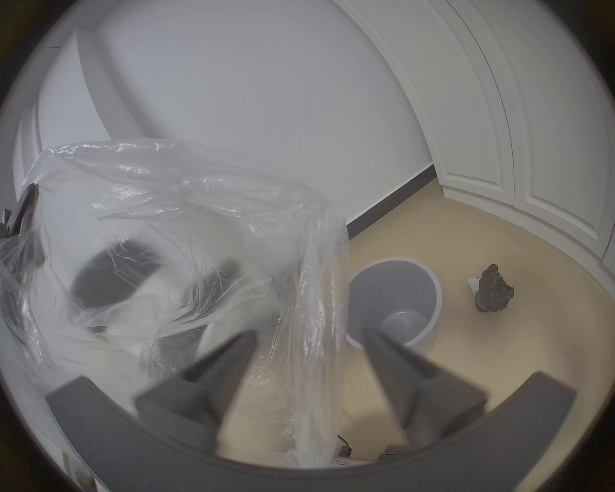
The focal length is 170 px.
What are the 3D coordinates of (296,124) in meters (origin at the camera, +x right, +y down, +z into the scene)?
(-0.049, -0.570, 0.657)

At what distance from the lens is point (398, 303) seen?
0.45 meters

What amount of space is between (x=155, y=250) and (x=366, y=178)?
1067mm

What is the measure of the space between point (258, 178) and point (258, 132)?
0.22 metres

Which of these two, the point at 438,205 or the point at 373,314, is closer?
the point at 373,314

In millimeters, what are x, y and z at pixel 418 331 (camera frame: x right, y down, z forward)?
(328, 250, 399)

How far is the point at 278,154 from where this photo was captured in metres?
0.71

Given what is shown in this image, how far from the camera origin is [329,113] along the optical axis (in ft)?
2.13

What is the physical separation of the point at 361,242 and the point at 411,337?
569 mm

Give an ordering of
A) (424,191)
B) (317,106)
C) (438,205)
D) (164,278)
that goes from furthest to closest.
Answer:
1. (424,191)
2. (438,205)
3. (317,106)
4. (164,278)

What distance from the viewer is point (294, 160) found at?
2.410 ft

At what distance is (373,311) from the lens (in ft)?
1.50

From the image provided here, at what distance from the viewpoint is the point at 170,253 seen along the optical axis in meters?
0.56

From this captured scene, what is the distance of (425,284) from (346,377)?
37.2 centimetres

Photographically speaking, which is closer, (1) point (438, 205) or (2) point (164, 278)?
(2) point (164, 278)

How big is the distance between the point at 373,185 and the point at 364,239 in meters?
0.31

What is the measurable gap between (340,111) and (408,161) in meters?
0.48

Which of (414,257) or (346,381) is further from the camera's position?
(414,257)

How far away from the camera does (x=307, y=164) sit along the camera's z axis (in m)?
0.75

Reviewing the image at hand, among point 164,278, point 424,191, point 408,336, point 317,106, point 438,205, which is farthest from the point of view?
point 424,191

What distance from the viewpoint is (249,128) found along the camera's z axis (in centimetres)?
63.3

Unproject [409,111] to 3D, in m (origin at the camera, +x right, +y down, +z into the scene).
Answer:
(0.576, -0.759, 0.669)

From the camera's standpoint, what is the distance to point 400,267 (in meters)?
0.37
